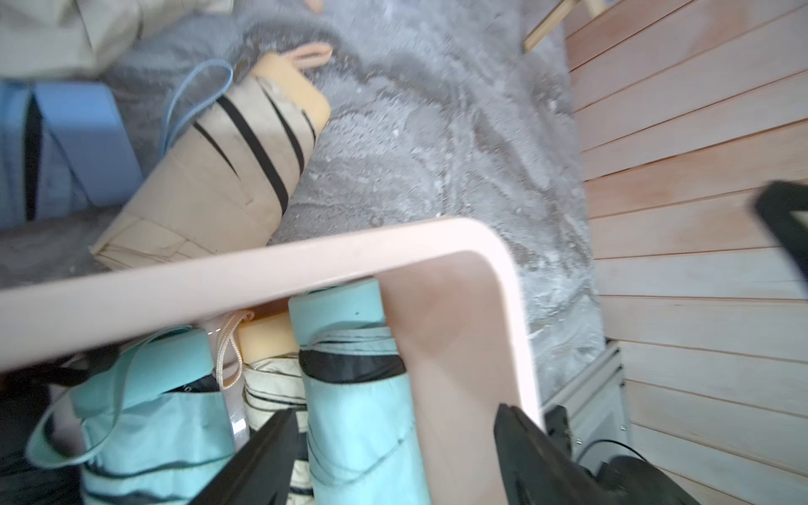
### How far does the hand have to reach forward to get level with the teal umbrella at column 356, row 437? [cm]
Approximately 2.1 centimeters.

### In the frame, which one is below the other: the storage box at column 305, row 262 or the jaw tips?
The jaw tips.

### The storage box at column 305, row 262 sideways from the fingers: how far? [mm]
Left 23 millimeters.

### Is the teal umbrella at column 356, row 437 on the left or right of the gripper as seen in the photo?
Left.

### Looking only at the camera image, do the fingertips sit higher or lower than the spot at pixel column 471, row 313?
Lower.

